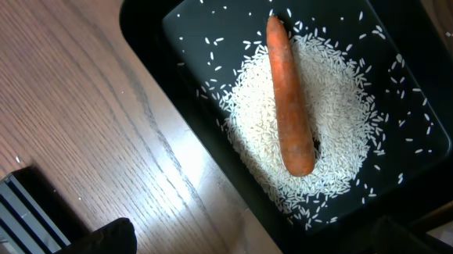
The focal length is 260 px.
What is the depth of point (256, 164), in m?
0.242
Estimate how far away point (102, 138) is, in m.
0.255
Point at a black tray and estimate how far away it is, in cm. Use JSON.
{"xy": [444, 175], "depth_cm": 22.1}
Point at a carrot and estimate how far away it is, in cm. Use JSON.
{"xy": [294, 132], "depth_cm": 20.9}
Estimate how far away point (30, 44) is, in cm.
24.2
